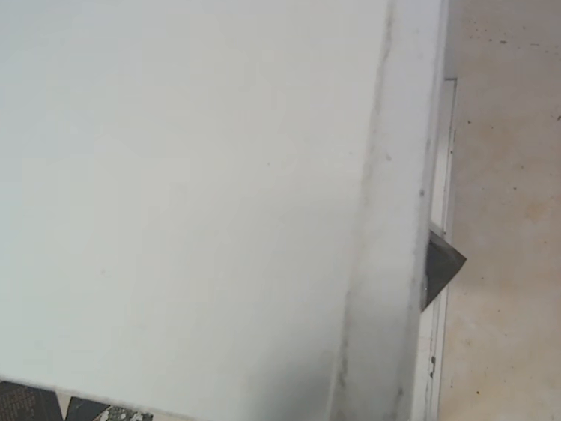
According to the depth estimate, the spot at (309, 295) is 114 mm from the camera.
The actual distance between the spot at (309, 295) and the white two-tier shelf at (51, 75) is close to 107 mm.
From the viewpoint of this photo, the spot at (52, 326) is 131 mm away.
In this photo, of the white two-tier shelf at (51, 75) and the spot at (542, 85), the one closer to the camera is the white two-tier shelf at (51, 75).
